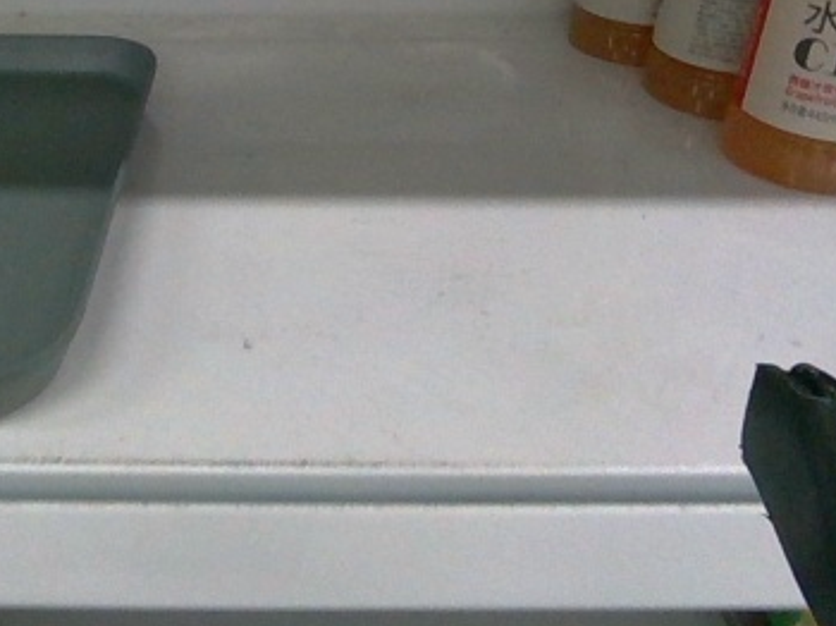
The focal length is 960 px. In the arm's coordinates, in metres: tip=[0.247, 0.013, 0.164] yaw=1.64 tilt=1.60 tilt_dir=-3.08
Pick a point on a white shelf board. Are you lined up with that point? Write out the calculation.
White shelf board: pixel (435, 311)
Where the gripper would land if lowered vertically: below the picture
Gap right in the picture ≈ 0.040 m
Gap up in the picture ≈ 0.170 m
Picture right, in the arm's axes = (cos(yaw), sin(yaw)) = (cos(1.64), sin(1.64)) = (-0.069, 0.998)
Picture up, in the arm's axes = (-sin(yaw), cos(yaw)) = (-0.998, -0.069)
Move = gap right × picture right + gap up × picture up = 0.040 × (-0.069, 0.998) + 0.170 × (-0.998, -0.069) = (-0.172, 0.028) m
Goal = tip + move = (0.247, 0.013) + (-0.172, 0.028) = (0.075, 0.041) m
Length of the move = √((-0.172)² + 0.028²) = 0.174 m
Lined up (within 0.02 m)? 0.174 ≥ 0.02, so no
